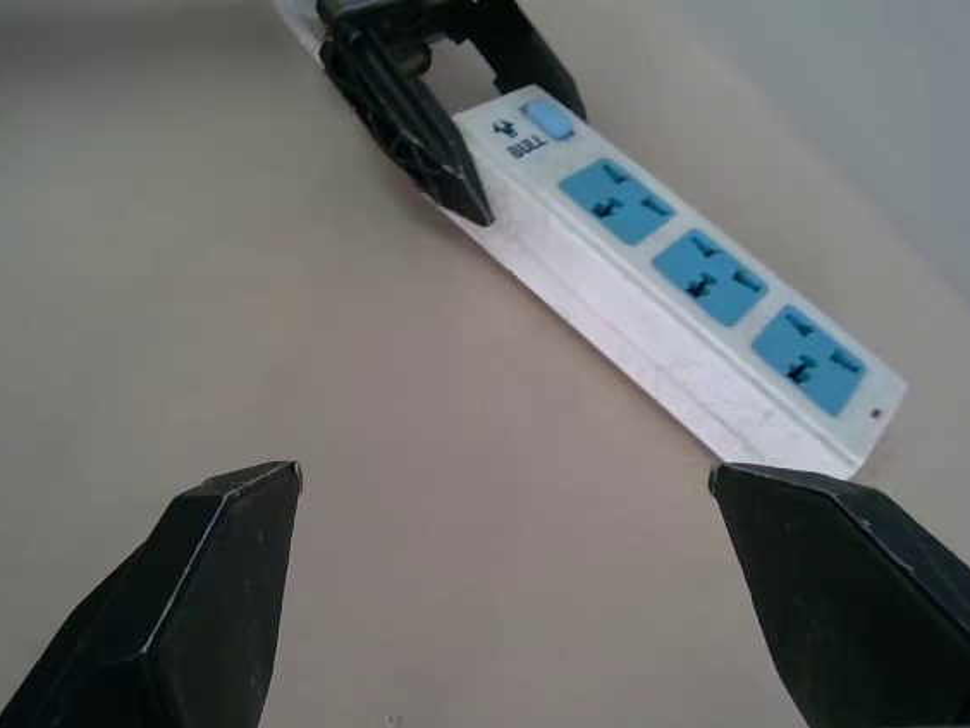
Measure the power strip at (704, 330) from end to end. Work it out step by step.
Physical span: about 18.2 cm
Edges: (459, 130), (863, 460)
Span in the image = sqrt((863 - 459)^2 + (460 - 130)^2) = 522 px
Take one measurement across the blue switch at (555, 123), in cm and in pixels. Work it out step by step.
Physical span: about 2.2 cm
Edges: (531, 101), (571, 137)
Span in the image = sqrt((571 - 531)^2 + (137 - 101)^2) = 54 px
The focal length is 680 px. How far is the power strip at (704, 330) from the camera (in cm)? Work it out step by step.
Depth = focal length * physical span / span in the image = 680 * 18.2 / 522 = 23.7 cm
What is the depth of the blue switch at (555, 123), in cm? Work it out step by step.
Depth = focal length * physical span / span in the image = 680 * 2.2 / 54 = 27.7 cm
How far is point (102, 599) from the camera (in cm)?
6.3
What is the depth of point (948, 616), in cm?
6.0
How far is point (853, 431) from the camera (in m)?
0.233
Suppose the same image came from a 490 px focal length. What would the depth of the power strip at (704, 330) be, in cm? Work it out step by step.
Depth = focal length * physical span / span in the image = 490 * 18.2 / 522 = 17.1 cm
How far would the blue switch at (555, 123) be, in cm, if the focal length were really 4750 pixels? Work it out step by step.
Depth = focal length * physical span / span in the image = 4750 * 2.2 / 54 = 193.5 cm
